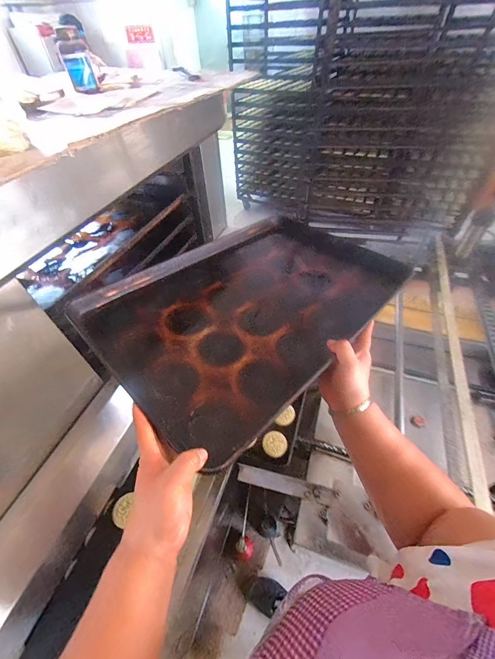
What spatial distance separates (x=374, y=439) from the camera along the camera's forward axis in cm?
39.7

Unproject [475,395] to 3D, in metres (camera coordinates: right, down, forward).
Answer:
(0.778, 0.224, 0.943)

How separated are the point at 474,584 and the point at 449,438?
1.578 ft

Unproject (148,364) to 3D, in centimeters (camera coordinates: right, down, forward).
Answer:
(-15.3, 5.4, 42.8)

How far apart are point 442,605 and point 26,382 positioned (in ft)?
1.990

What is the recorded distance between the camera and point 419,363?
1070mm

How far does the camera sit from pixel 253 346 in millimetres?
468

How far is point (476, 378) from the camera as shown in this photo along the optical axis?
96.9 centimetres

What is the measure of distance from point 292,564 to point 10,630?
0.979 meters

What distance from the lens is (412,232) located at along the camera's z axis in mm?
2247

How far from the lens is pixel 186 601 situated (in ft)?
3.454

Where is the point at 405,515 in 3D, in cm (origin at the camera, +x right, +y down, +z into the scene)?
(21.4, 25.2, 37.3)

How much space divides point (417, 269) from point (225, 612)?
150.4 centimetres

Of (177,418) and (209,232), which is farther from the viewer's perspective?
(209,232)

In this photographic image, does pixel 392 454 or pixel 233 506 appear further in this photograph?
pixel 233 506

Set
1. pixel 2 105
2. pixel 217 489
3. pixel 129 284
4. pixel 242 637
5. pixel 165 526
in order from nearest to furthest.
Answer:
pixel 165 526 → pixel 2 105 → pixel 129 284 → pixel 217 489 → pixel 242 637

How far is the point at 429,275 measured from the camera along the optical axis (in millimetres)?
986

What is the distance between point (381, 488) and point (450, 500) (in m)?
0.080

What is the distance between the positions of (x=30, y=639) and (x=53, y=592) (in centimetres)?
8.8

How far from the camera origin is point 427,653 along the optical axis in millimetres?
189

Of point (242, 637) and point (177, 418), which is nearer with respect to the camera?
point (177, 418)

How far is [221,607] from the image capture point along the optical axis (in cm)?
106.5

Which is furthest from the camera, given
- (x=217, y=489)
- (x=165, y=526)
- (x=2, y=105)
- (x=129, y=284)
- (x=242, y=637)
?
(x=242, y=637)
